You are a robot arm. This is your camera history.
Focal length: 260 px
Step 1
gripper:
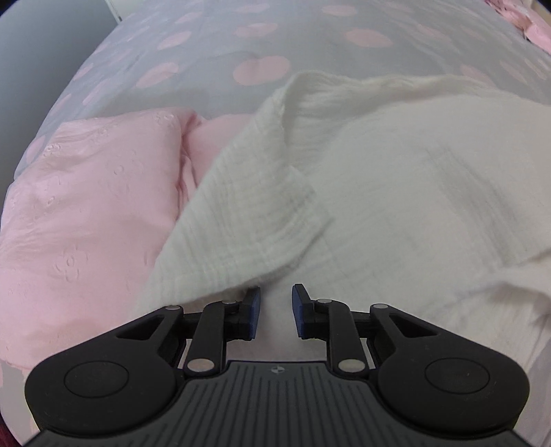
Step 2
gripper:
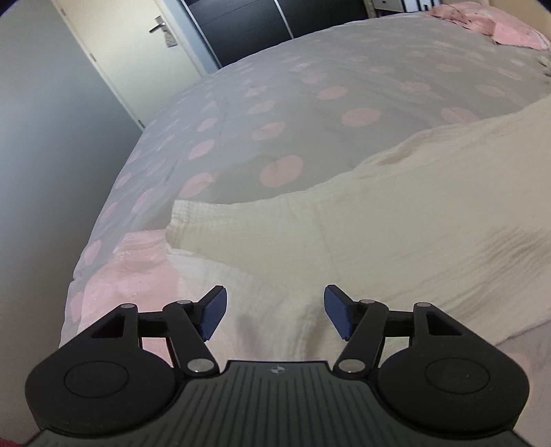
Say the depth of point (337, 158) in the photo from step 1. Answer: 21.1 centimeters
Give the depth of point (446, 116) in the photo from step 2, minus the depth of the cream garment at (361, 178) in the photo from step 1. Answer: 14.1 centimeters
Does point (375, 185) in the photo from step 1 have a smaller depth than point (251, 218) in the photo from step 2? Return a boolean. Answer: true
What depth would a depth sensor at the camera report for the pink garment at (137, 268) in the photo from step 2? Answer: 26.9 centimeters
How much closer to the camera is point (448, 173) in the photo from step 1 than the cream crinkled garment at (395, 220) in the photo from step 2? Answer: 7.0 centimeters
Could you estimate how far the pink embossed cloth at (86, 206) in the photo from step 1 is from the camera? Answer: 14.8 centimeters
